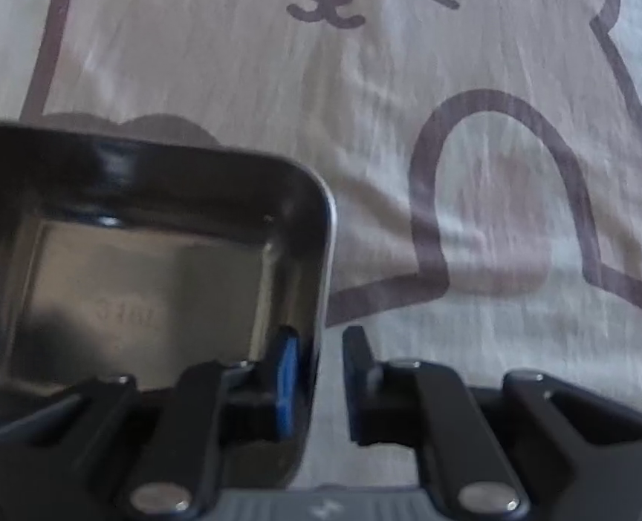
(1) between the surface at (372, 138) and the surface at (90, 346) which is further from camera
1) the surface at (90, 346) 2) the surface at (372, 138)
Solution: 2) the surface at (372, 138)
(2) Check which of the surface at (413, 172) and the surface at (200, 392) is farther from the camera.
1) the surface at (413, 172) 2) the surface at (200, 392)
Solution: 1) the surface at (413, 172)
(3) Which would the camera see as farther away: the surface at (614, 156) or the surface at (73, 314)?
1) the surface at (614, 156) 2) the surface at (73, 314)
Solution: 1) the surface at (614, 156)
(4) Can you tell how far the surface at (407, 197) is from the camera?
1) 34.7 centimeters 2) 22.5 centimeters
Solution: 2) 22.5 centimeters
